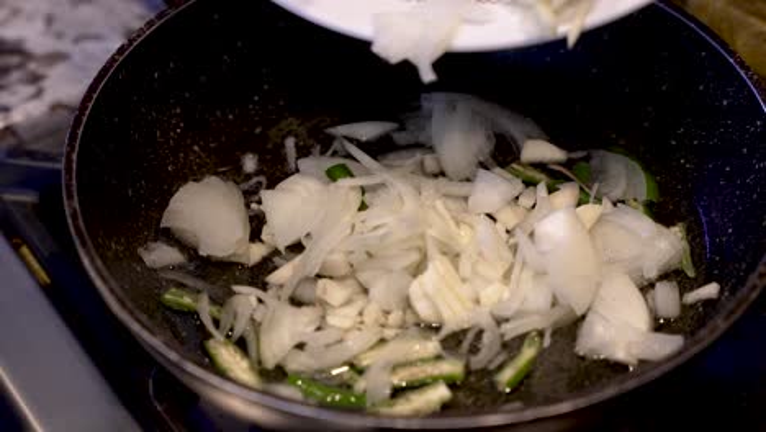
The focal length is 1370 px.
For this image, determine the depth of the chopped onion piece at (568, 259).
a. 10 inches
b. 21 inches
b
